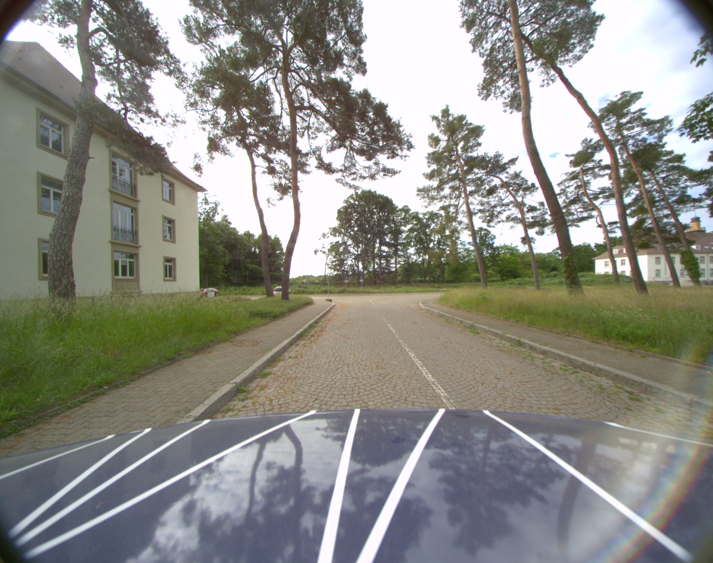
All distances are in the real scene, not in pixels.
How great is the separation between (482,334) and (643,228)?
47.9 metres

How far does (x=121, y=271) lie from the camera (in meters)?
17.9

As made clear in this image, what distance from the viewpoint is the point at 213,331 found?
7142 mm

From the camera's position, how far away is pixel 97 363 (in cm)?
419

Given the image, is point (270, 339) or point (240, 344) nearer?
point (240, 344)

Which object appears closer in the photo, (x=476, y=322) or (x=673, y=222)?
(x=476, y=322)

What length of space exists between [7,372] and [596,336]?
1081 cm

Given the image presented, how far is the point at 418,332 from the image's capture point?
883 cm

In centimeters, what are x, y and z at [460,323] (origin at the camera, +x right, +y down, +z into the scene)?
(414, 157, 1011)

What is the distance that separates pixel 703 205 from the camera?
32043mm

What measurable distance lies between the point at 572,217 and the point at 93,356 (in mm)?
48769

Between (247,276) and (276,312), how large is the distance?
62234mm

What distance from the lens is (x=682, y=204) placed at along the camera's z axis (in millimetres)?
34279

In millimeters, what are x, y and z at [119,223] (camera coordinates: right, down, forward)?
(-16992, -4335, 17870)

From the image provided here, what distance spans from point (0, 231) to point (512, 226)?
40052 mm

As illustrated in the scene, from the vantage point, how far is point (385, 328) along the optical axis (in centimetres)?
958

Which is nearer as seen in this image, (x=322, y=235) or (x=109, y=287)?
(x=109, y=287)

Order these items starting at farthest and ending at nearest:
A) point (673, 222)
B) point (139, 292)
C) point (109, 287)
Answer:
point (673, 222) > point (139, 292) > point (109, 287)

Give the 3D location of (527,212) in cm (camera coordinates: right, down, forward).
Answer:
(2004, -851, 2959)

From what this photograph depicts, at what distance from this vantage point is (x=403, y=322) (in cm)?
1100

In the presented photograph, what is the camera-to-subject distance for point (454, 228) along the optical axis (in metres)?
28.6

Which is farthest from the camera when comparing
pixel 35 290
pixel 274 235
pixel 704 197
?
pixel 274 235

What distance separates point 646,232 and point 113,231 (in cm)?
6270
